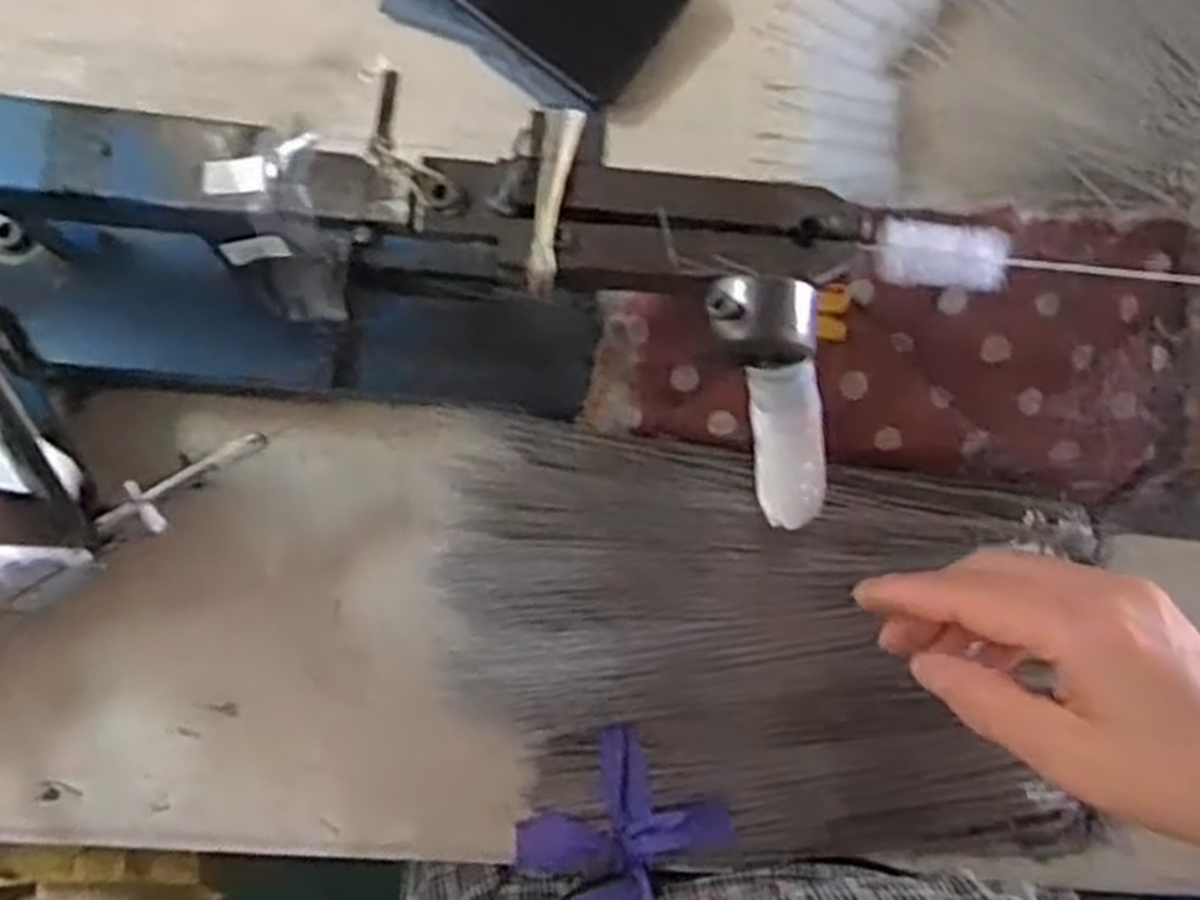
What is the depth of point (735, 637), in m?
0.44
